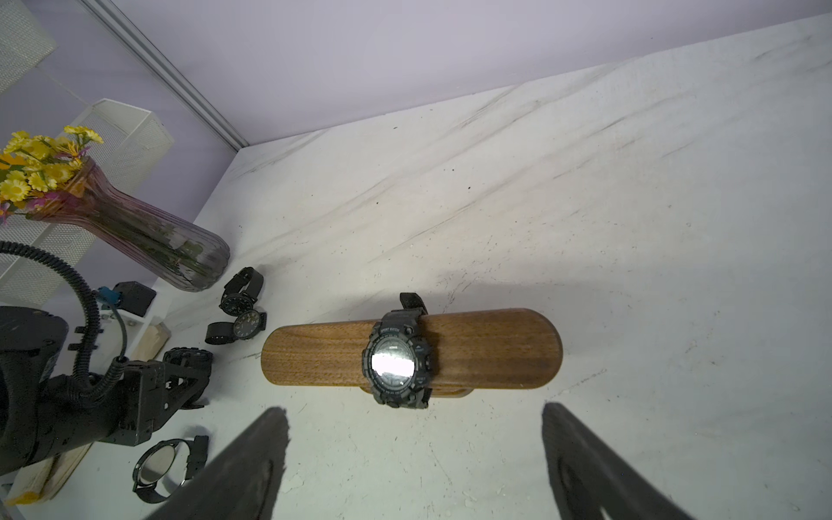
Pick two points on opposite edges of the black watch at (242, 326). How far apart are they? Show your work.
Actual size ~ 8.5 cm
Endpoints: (205, 339), (266, 318)
Size in the image = sqrt((266 - 205)**2 + (339 - 318)**2) = 65 px
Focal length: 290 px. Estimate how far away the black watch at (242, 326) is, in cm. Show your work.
Distance from the camera = focal length * actual size / size in the image = 290 * 8.5 / 65 = 37.9 cm
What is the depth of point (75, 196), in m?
0.362
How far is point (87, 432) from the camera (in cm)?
26.0
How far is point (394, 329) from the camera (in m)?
0.207
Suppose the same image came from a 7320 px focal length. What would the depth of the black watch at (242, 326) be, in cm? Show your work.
Distance from the camera = focal length * actual size / size in the image = 7320 * 8.5 / 65 = 957.2 cm
